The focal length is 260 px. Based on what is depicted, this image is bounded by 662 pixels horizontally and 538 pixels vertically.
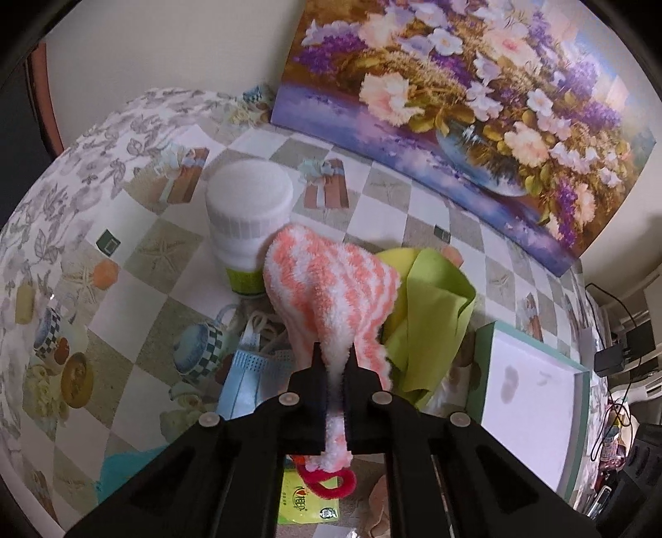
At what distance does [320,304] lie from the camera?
112 millimetres

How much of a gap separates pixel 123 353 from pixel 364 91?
0.393 m

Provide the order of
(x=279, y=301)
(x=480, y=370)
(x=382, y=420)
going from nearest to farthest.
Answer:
1. (x=382, y=420)
2. (x=279, y=301)
3. (x=480, y=370)

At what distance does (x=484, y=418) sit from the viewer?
199 millimetres

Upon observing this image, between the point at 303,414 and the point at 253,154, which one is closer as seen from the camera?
the point at 303,414

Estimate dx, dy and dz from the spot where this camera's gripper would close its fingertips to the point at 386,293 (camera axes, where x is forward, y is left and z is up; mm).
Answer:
(24, -35, 29)

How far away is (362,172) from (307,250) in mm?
230

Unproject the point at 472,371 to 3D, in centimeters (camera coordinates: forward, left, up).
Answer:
(21.7, -14.5, -8.8)

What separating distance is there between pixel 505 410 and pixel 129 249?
1.402 feet

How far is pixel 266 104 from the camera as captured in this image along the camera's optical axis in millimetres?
339

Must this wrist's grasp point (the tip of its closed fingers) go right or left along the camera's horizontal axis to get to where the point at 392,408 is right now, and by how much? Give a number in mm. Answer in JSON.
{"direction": "right", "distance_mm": 20}

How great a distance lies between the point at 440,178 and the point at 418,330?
25.3cm

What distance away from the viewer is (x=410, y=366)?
6.37 inches

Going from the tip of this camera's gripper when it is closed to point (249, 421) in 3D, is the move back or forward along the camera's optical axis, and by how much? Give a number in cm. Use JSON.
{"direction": "back", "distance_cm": 6.3}

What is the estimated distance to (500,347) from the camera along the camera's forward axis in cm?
23.8

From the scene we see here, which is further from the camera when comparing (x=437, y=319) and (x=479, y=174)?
(x=479, y=174)

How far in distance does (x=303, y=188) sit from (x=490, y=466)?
28.9 centimetres

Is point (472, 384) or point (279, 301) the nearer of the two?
point (279, 301)

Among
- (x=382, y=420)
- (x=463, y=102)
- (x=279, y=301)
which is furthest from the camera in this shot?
(x=463, y=102)

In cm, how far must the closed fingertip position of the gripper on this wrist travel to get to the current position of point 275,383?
4.2

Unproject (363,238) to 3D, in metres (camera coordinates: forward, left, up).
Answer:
(0.261, -0.035, 0.048)

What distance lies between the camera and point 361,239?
0.852ft

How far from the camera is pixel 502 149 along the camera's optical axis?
0.253 m

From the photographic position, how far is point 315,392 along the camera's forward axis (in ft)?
0.269

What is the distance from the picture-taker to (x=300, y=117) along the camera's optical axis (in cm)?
30.6

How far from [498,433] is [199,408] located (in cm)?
29.1

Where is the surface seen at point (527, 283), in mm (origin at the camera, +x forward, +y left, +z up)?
(303, -302, 2)
